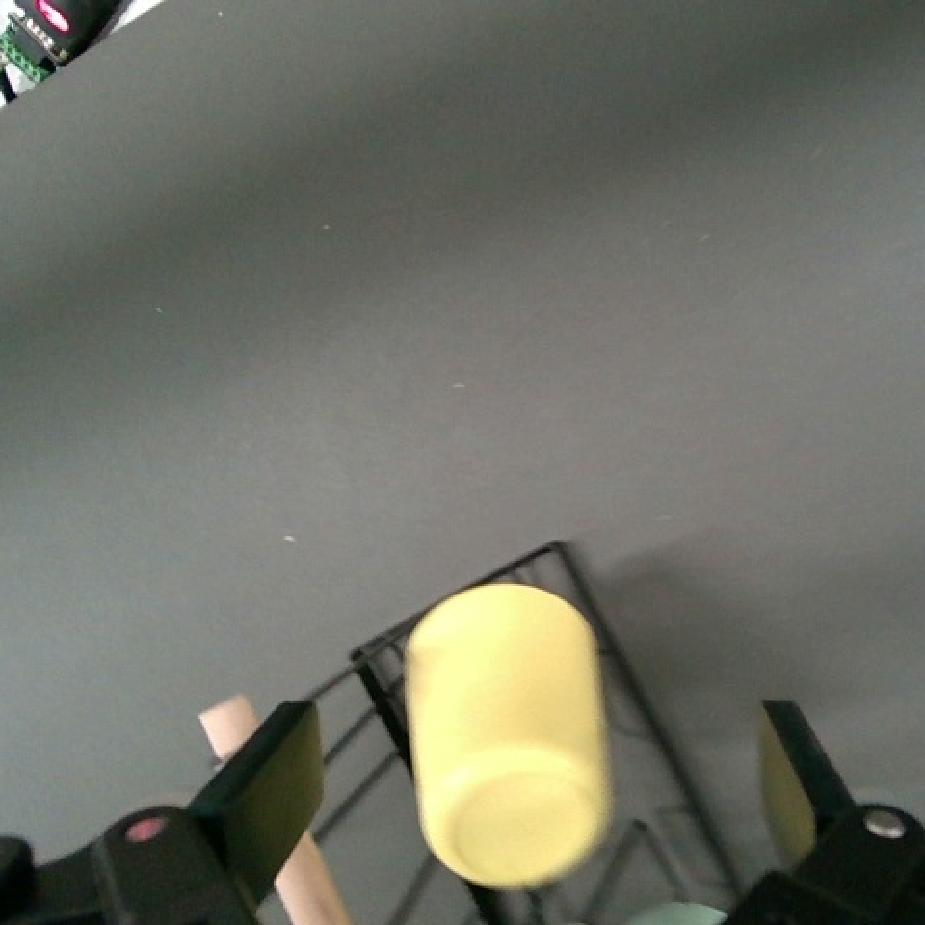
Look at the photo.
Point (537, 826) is 15.1 cm above the tabletop.
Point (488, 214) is 0.0 cm above the tabletop.
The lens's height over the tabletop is 35.9 cm.
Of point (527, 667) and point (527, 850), point (527, 667) is lower.
